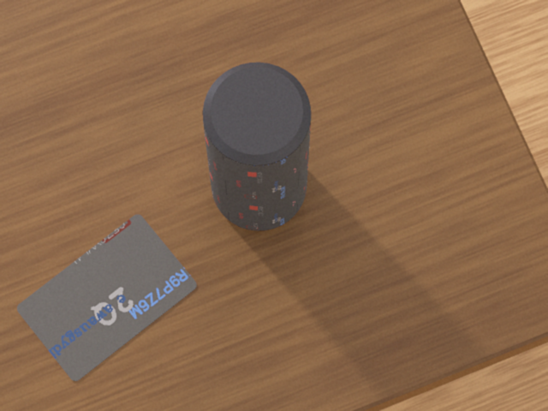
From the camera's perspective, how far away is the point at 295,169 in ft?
2.962

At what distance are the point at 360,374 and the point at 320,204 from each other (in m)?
0.098

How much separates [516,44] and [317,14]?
0.798m

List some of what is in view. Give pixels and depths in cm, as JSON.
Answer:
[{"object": "card", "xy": [106, 297], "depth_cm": 98.1}]

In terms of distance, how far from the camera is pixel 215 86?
874 millimetres

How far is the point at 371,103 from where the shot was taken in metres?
1.012

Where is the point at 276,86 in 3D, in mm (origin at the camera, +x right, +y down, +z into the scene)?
(1, -58, 872)

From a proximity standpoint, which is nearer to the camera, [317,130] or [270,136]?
[270,136]

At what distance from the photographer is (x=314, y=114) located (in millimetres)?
1010

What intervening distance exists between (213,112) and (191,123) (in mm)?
140

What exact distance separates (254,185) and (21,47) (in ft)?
0.648

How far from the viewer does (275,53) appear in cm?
102.0

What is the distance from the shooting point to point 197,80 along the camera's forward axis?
1015 millimetres

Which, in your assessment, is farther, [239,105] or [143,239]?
[143,239]

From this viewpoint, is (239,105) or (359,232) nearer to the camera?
(239,105)

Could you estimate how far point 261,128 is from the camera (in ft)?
2.844

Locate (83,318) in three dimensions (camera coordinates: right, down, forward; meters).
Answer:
(-0.104, 0.062, 0.978)

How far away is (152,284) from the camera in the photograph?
98.3 centimetres
